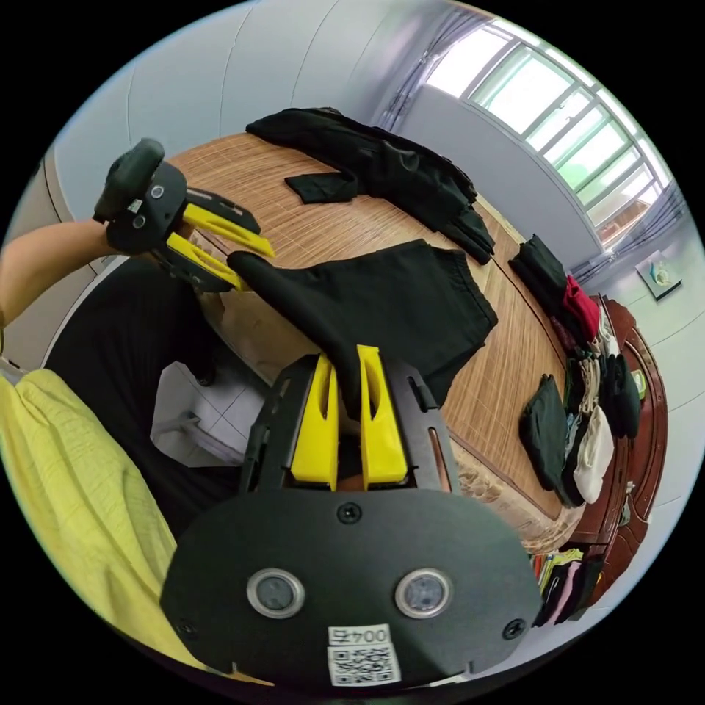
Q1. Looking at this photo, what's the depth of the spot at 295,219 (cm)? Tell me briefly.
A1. I'd estimate 47.7 centimetres.

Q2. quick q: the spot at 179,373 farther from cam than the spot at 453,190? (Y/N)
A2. Y

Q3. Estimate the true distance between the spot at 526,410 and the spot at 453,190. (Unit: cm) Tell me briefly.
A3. Around 89.1 centimetres.

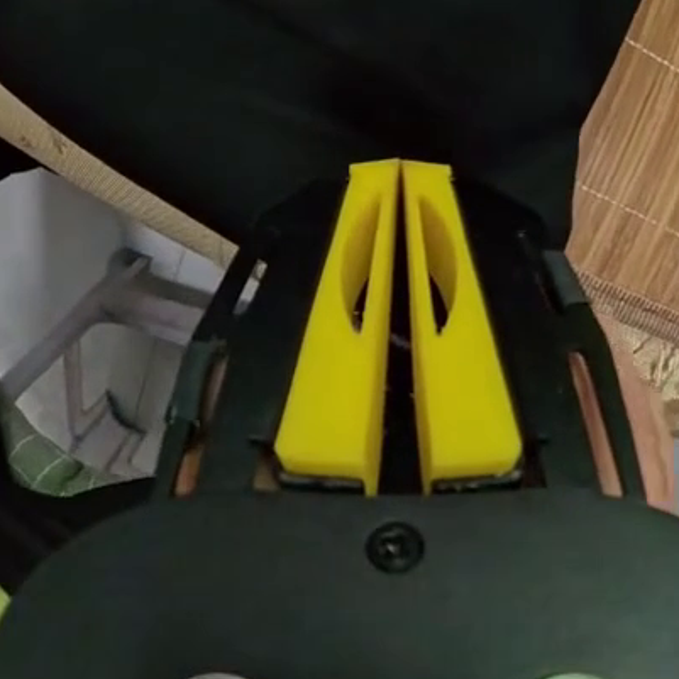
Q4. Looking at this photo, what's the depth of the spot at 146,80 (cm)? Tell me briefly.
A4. I'd estimate 18.4 centimetres.

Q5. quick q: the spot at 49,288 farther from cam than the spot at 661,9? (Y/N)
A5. Y

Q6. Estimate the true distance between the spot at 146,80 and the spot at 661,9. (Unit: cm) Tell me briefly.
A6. Around 27.2 centimetres.

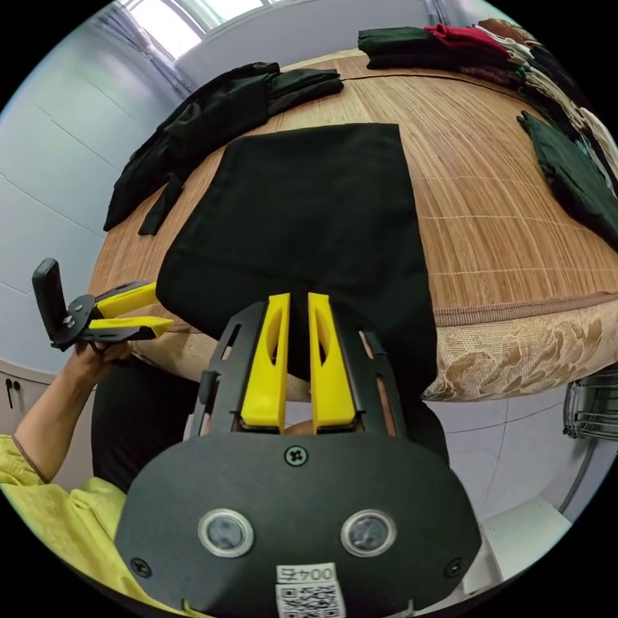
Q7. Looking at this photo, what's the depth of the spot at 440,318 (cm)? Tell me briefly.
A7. I'd estimate 18.4 centimetres.

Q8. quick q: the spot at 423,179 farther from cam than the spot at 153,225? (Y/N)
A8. N

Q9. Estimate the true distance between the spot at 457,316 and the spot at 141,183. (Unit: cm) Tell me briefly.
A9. Around 110.6 centimetres.

